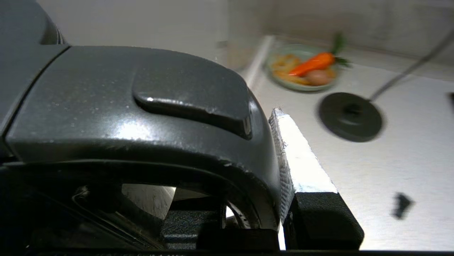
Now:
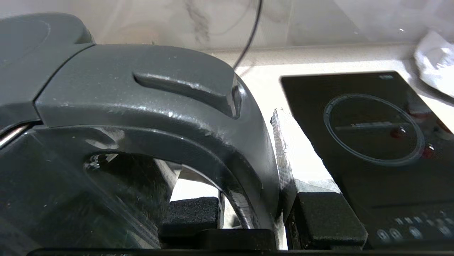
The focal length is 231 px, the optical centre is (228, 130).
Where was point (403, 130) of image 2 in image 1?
out of view
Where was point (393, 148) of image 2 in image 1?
out of view
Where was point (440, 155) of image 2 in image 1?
out of view
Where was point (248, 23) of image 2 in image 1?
[443, 29]
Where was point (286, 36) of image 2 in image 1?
out of view
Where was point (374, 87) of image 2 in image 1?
out of view
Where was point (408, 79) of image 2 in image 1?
out of view
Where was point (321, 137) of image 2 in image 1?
out of view
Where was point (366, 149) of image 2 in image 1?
out of view
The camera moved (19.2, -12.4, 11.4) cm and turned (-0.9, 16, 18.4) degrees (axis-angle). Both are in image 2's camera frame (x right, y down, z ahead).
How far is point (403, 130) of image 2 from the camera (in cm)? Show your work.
Same point in image 1: out of view, so can't triangulate
Depth by eye ≈ 48.5 cm
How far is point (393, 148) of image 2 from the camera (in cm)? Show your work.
Same point in image 1: out of view, so can't triangulate
Depth by eye ≈ 45.4 cm
